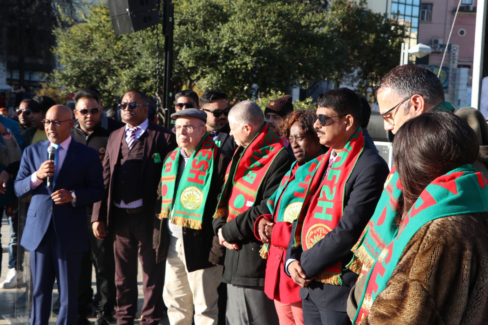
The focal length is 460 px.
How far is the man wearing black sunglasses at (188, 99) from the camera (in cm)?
537.1
